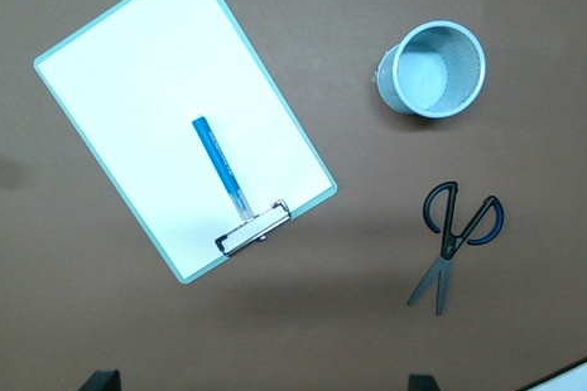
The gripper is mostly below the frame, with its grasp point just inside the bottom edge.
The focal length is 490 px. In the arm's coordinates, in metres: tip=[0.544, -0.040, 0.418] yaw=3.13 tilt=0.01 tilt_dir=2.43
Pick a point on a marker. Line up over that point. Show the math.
Marker: pixel (216, 162)
Going straight down, the gripper lands at: (285, 217)
Offset right in the picture: about -0.077 m
Offset up in the picture: about 0.065 m
Picture right, in the arm's axes = (cos(yaw), sin(yaw)) = (cos(3.13), sin(3.13)) = (-1.000, 0.012)
Picture up, in the arm's axes = (-sin(yaw), cos(yaw)) = (-0.012, -1.000)
Move = offset right * picture right + offset up * picture up = -0.077 * (-1.000, 0.012) + 0.065 * (-0.012, -1.000) = (0.076, -0.066) m
New position = tip + move = (0.544, -0.040) + (0.076, -0.066) = (0.620, -0.106) m
Distance to move = sqrt(0.076^2 + (-0.066)^2) = 0.101 m
Already lined up (within 0.02 m)? 0.101 >= 0.02, so no
